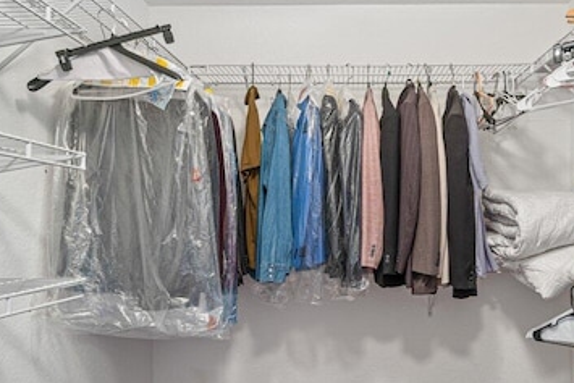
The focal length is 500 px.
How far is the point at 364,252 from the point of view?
1980mm

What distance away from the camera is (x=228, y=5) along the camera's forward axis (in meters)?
2.60

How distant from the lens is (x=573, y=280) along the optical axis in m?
1.89

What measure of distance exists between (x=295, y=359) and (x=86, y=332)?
1078 mm

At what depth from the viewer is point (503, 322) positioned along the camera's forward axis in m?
2.41

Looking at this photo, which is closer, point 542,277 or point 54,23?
point 54,23

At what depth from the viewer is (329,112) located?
2.14m

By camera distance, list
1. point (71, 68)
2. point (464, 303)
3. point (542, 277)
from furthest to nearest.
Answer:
point (464, 303) > point (542, 277) > point (71, 68)

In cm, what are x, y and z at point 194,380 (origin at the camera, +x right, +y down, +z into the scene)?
(-46, 96, 258)

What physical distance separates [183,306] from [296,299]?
616mm

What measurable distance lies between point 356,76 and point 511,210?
40.5 inches

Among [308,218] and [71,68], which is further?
[308,218]

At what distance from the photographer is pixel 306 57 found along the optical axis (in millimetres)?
2549

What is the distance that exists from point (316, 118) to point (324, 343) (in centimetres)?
115

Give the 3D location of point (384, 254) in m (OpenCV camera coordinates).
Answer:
(0.40, 0.26, 1.99)

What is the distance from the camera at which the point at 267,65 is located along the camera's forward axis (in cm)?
254

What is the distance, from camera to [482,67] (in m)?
2.45

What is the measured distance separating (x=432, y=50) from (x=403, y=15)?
0.76 feet

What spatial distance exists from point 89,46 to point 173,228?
63 cm

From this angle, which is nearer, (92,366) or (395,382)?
(92,366)

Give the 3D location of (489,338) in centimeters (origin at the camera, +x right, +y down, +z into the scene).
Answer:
(102, 74, 241)

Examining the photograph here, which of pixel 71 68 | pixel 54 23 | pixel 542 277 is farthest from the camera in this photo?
pixel 542 277

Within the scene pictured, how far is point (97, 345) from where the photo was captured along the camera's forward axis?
2.04 m
